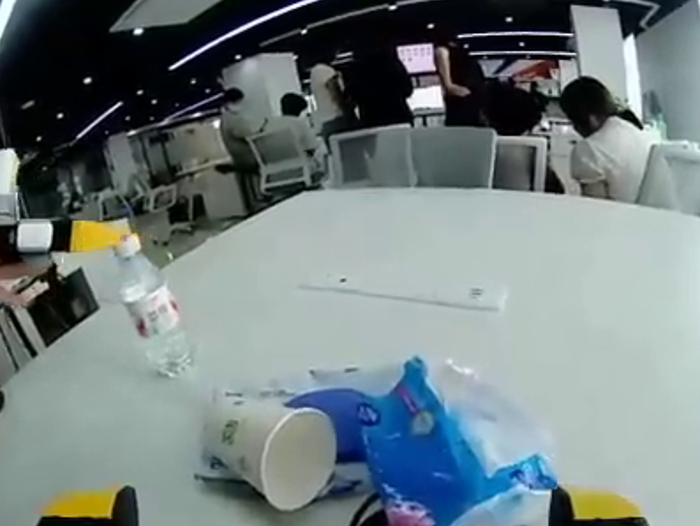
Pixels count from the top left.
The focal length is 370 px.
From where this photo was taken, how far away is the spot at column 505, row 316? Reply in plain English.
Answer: The spot at column 505, row 316 is at a depth of 42.0 centimeters.
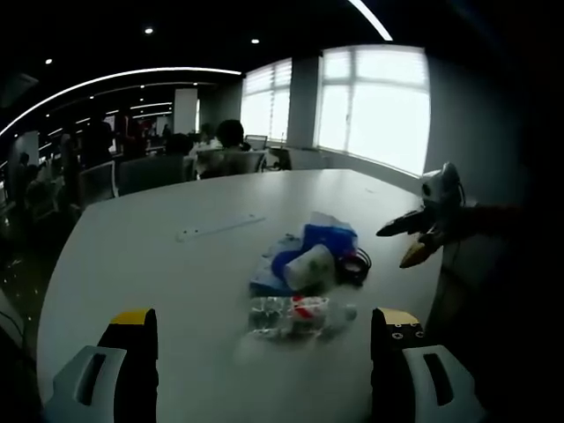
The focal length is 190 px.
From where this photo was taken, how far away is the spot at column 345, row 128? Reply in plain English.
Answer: The spot at column 345, row 128 is at a depth of 230.2 centimeters.
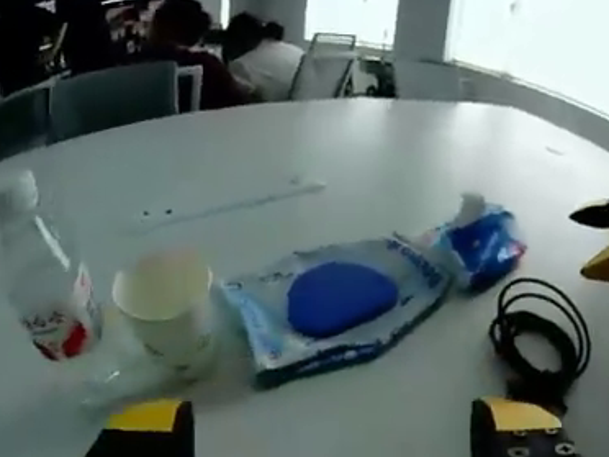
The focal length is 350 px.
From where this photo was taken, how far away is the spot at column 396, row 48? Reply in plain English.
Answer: The spot at column 396, row 48 is at a depth of 266.4 centimeters.
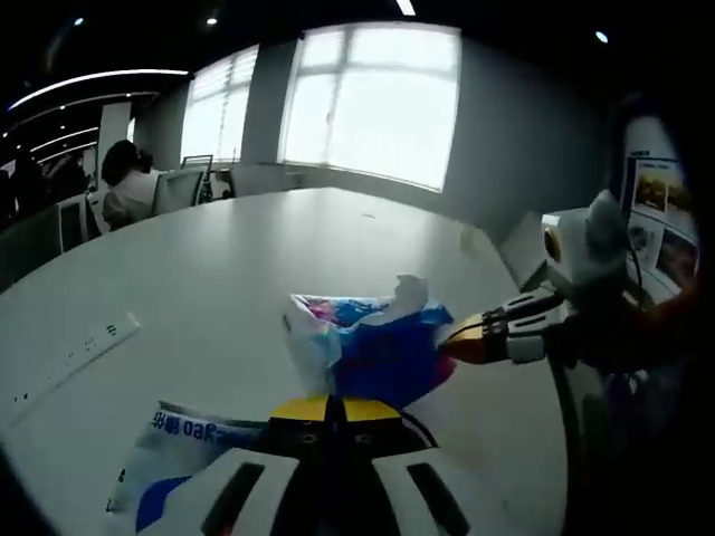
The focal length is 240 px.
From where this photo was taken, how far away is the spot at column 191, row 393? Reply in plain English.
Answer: The spot at column 191, row 393 is at a depth of 17.5 centimeters.
